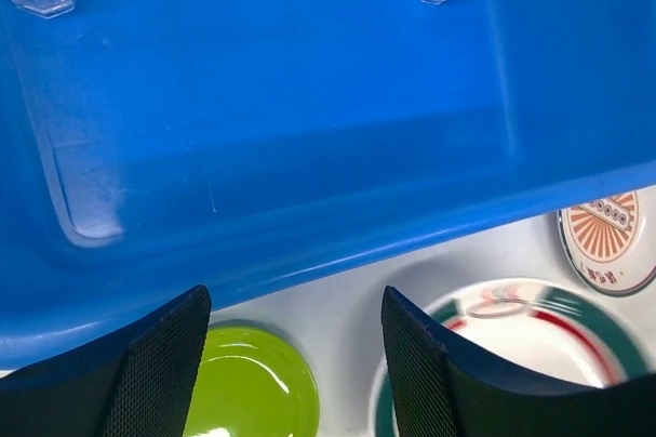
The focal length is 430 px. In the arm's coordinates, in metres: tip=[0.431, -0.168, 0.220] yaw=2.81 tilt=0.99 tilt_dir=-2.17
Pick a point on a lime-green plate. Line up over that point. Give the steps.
Lime-green plate: pixel (253, 418)
Spot straight below the gripper: (253, 287)
Error right in the image ≈ 0.036 m
Error up in the image ≈ -0.111 m
Image right, in the arm's axes = (cos(yaw), sin(yaw)) = (cos(2.81), sin(2.81)) = (-0.946, 0.326)
Image up, in the arm's axes = (-sin(yaw), cos(yaw)) = (-0.326, -0.946)
Move = error right · image right + error up · image up = 0.036 · (-0.946, 0.326) + (-0.111) · (-0.326, -0.946) = (0.002, 0.117) m
Goal = tip + move = (0.431, -0.168) + (0.002, 0.117) = (0.433, -0.051) m
Distance to move = √(0.002² + 0.117²) = 0.117 m
Lined up already (within 0.02 m)? 0.117 ≥ 0.02, so no
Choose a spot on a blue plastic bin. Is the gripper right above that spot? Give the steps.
Blue plastic bin: pixel (246, 140)
Spot straight below the gripper: (253, 287)
Error right in the image ≈ 0.026 m
Error up in the image ≈ 0.114 m
Image right, in the arm's axes = (cos(yaw), sin(yaw)) = (cos(2.81), sin(2.81)) = (-0.946, 0.326)
Image up, in the arm's axes = (-sin(yaw), cos(yaw)) = (-0.326, -0.946)
Move = error right · image right + error up · image up = 0.026 · (-0.946, 0.326) + 0.114 · (-0.326, -0.946) = (-0.062, -0.099) m
Goal = tip + move = (0.431, -0.168) + (-0.062, -0.099) = (0.369, -0.267) m
Distance to move = √((-0.062)² + (-0.099)²) = 0.117 m
Lined up (within 0.02 m)? 0.117 ≥ 0.02, so no
